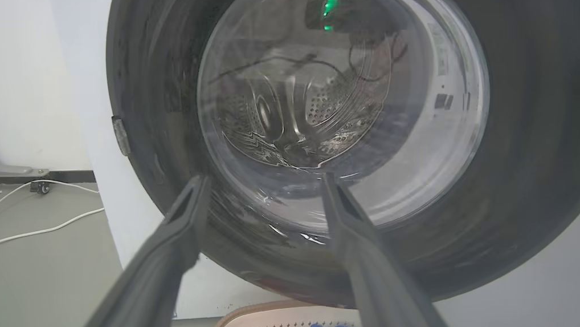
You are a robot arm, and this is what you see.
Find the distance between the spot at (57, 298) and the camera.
Around 23.4 inches
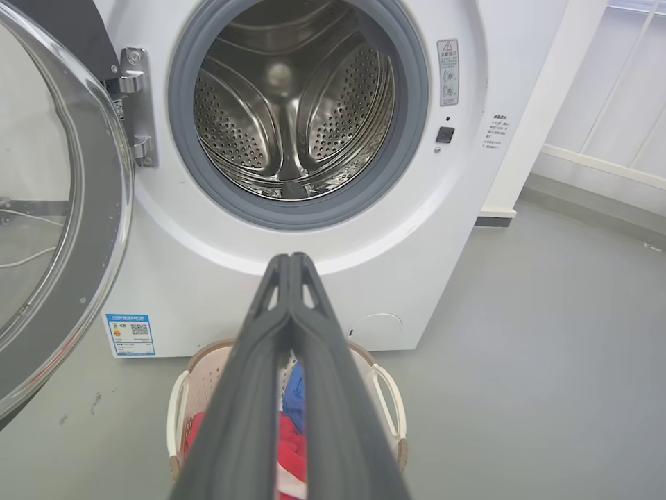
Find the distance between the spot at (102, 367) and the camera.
Around 24.0 inches
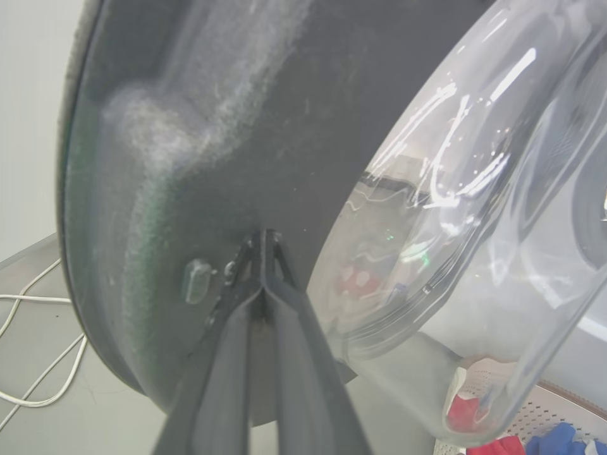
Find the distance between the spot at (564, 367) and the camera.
Around 20.9 inches
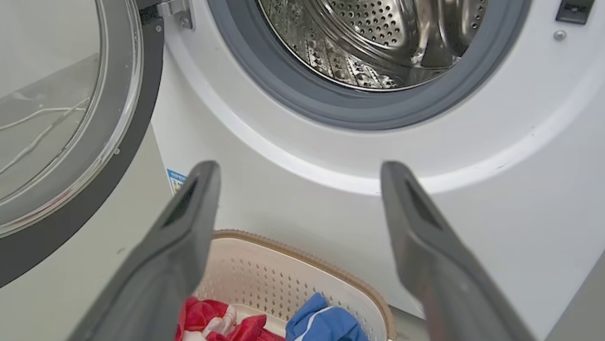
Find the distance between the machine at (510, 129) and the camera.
Around 15.5 inches
